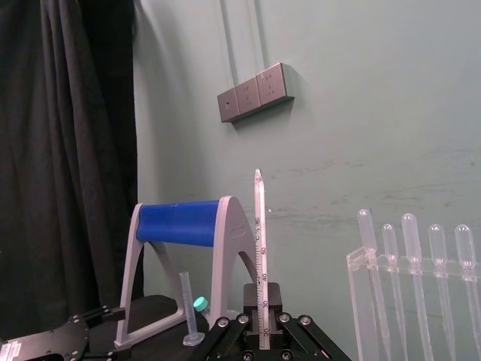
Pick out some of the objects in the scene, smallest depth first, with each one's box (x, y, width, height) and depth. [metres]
1. plastic dropper pipette: [455, 224, 26, 135], 0.278 m
2. plastic dropper pipette: [428, 224, 28, 137], 0.294 m
3. plastic dropper pipette: [402, 214, 32, 147], 0.311 m
4. plastic dropper pipette: [383, 224, 25, 137], 0.330 m
5. plastic dropper pipette: [358, 209, 34, 152], 0.340 m
6. blue and white stand: [114, 196, 143, 151], 0.409 m
7. plastic dropper pipette: [179, 272, 25, 74], 0.568 m
8. clear acrylic rack: [346, 210, 135, 151], 0.601 m
9. grey wall power socket: [218, 63, 76, 60], 0.768 m
10. black curtain: [0, 0, 136, 338], 0.976 m

